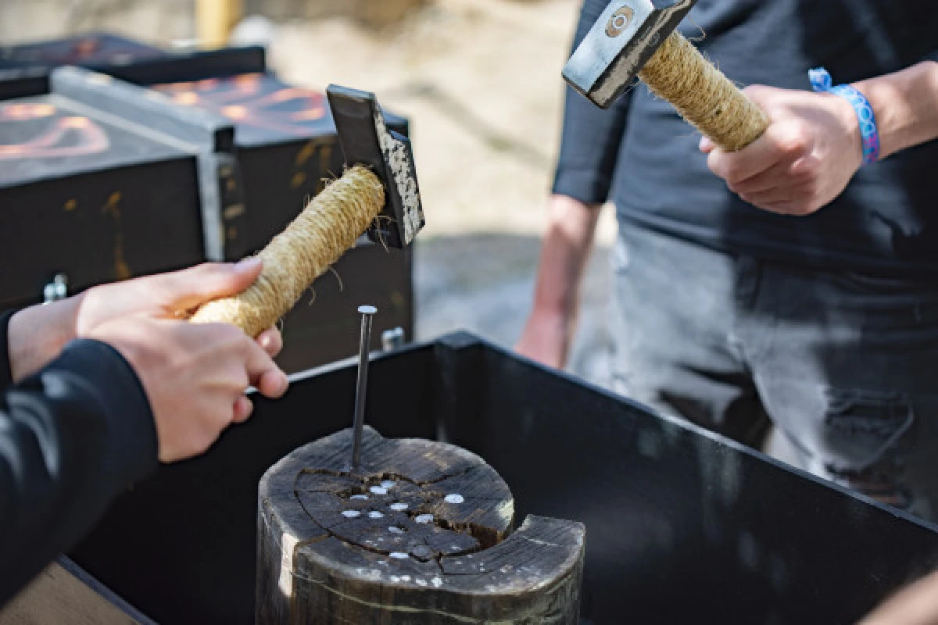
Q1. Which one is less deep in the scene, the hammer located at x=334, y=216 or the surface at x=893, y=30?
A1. the hammer located at x=334, y=216

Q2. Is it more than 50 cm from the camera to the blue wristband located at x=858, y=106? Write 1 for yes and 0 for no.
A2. 1

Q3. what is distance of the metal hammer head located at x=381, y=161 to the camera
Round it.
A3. 104 cm

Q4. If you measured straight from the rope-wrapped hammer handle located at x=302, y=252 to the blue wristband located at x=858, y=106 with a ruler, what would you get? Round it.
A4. 43 cm

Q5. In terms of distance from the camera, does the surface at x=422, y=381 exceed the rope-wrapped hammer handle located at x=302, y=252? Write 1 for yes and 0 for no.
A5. 1

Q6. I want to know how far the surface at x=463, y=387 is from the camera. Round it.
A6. 129 cm

